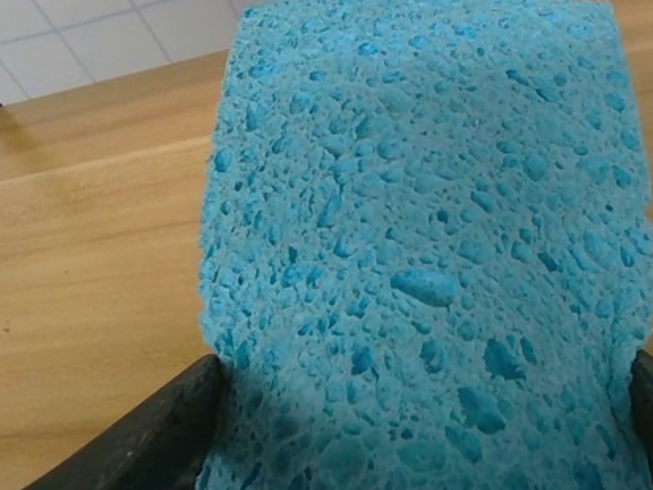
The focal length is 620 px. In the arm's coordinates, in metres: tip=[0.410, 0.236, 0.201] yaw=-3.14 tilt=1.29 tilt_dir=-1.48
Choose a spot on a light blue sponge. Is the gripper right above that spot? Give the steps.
Light blue sponge: pixel (429, 272)
Where the gripper would land: (424, 386)
Error right in the picture ≈ 0.006 m
Error up in the picture ≈ 0.006 m
Picture right, in the arm's axes = (cos(yaw), sin(yaw)) = (cos(-3.14), sin(-3.14)) = (-1.000, -0.002)
Picture up, in the arm's axes = (-sin(yaw), cos(yaw)) = (0.002, -1.000)
Move = error right * picture right + error up * picture up = 0.006 * (-1.000, -0.002) + 0.006 * (0.002, -1.000) = (-0.006, -0.006) m
Goal = tip + move = (0.410, 0.236) + (-0.006, -0.006) = (0.404, 0.230) m
Length of the move = sqrt((-0.006)^2 + (-0.006)^2) = 0.008 m
Lined up (within 0.02 m)? 0.008 < 0.02, so yes
